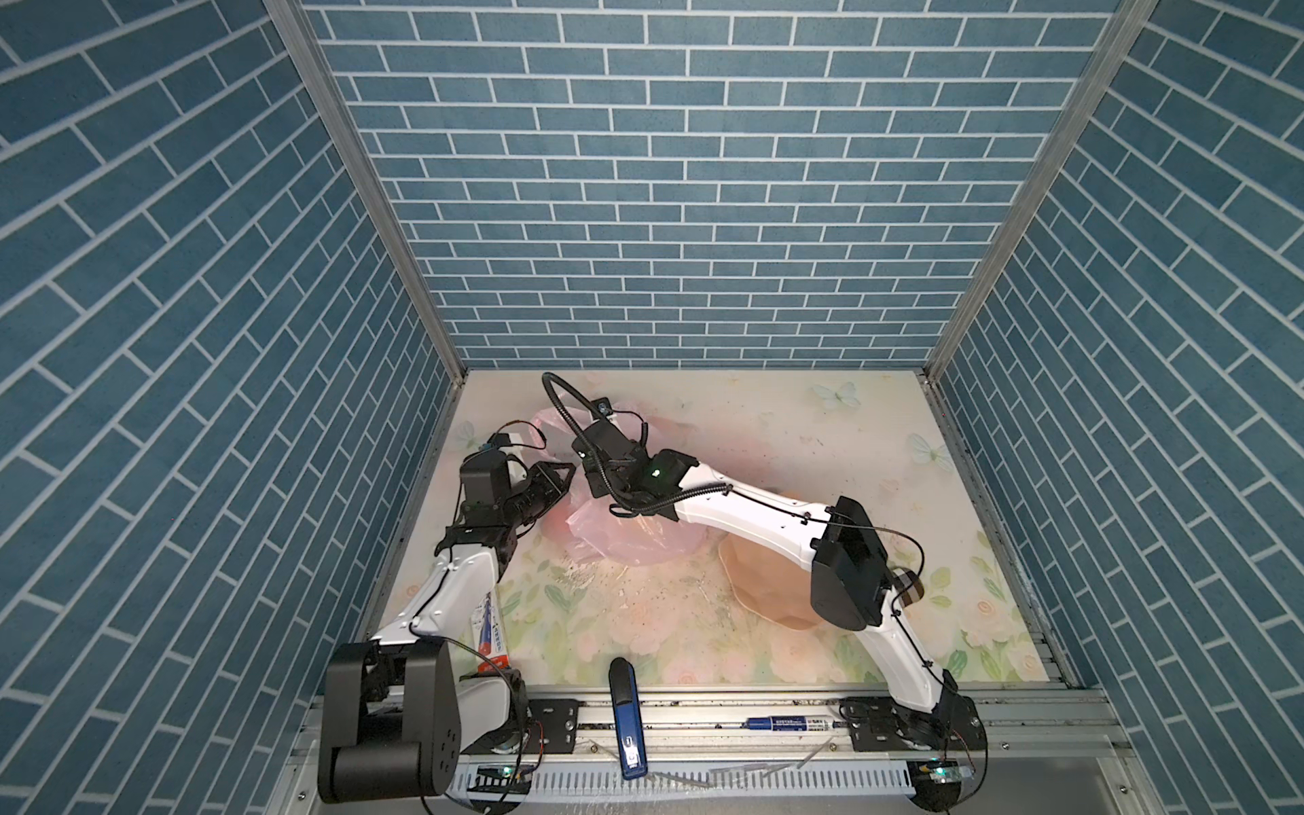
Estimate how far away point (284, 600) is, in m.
0.712
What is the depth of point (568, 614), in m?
0.861
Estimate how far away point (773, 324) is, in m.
1.167
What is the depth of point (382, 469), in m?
0.953
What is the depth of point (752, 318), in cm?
114.5
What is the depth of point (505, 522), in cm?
67.9
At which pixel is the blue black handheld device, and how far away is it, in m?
(622, 680), 0.773 m
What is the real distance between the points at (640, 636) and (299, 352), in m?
0.690
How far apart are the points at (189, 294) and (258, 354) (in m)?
0.113
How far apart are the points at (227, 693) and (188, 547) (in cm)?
20.3
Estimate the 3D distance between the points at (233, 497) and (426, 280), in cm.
59.1
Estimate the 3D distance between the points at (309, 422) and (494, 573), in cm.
41.2
